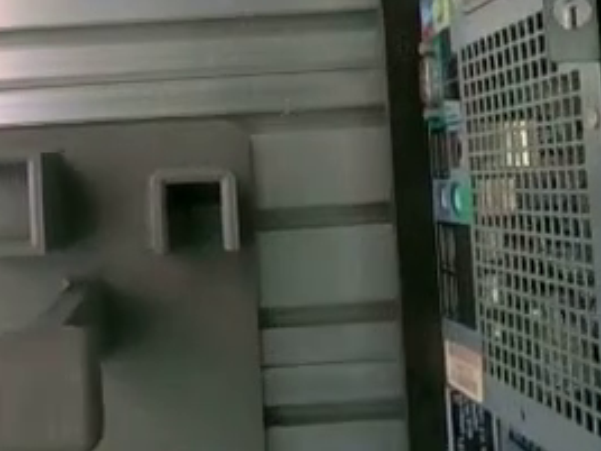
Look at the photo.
I want to know how far point (474, 319) is from the camera.
Around 0.325 metres.
I want to know how far point (200, 313) is from the camera.
Around 0.358 metres.
I want to know how far point (321, 216) is from the camera.
Around 0.371 metres.
